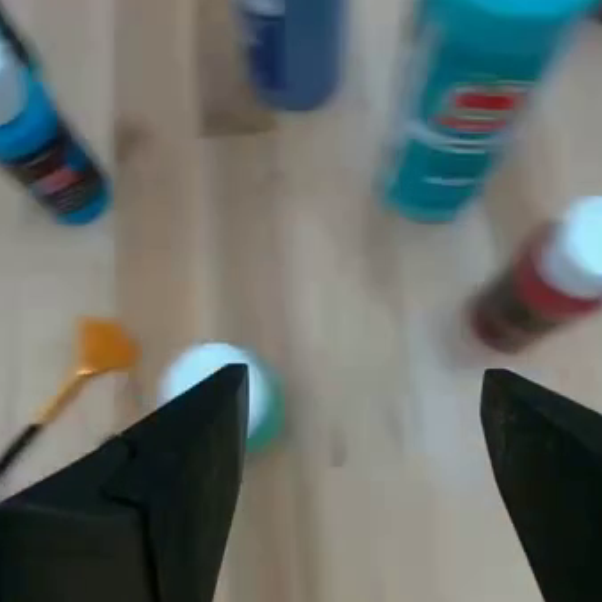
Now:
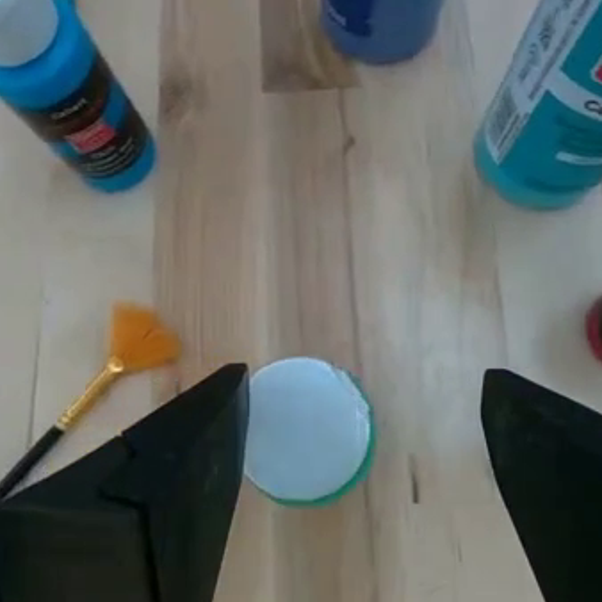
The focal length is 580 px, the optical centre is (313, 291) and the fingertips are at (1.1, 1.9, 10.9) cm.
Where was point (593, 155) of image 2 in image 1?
[457, 178]
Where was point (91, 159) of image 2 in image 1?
[57, 198]
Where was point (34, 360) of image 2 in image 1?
[13, 368]
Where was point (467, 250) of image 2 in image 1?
[372, 259]
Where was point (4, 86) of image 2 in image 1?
out of view
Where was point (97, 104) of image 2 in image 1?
[61, 153]
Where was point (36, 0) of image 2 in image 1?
[13, 77]
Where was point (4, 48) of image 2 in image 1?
out of view
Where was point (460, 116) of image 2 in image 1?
[364, 148]
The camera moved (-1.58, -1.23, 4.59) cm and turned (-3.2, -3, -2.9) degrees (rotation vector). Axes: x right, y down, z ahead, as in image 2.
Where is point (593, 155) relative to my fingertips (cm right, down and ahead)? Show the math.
Same point in image 1: (457, 178)
Lens distortion: small
With the camera's turn undone = (457, 178) rotated by (3.2, 3, 2.9) degrees = (498, 150)
Shift in x = 498 - 593 = -95 px
Pixels from centre = 498 - 313 = 185 px
Depth = (focal length * move right - pixels from centre * move ahead) / shift = (580 * (-1.58) - 185 * 4.59) / (-95) = (-916.4 - 849.15) / (-95) = -1765.55 / (-95) = 18.6 cm
Right of the camera = (x - centre x) * depth / focal length = (593 - 313) * 18.6 / 580 = 9.0 cm
Down from the camera = (y - centre y) * depth / focal length = (155 - 291) * 18.6 / 580 = -4.4 cm
Offset = (right, down, depth) - fingertips = (9.0, -4.4, 18.6) - (1.1, 1.9, 10.9) = (7.9, -6.3, 7.7) cm
Is that point where the fingertips would close? no
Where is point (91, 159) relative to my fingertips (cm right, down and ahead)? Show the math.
Same point in image 1: (57, 198)
Lens distortion: small
With the camera's turn undone = (57, 198) rotated by (3.2, 3, 2.9) degrees = (96, 155)
Shift in x = 96 - 91 = 5 px, too small to triangulate
Depth by eye ≈ 20.4 cm
Right of the camera = (x - centre x) * depth / focal length = (91 - 313) * 20.4 / 580 = -7.8 cm
Down from the camera = (y - centre y) * depth / focal length = (159 - 291) * 20.4 / 580 = -4.6 cm
Offset = (right, down, depth) - fingertips = (-7.8, -4.6, 20.4) - (1.1, 1.9, 10.9) = (-8.9, -6.5, 9.5) cm
Is that point where the fingertips would close? no
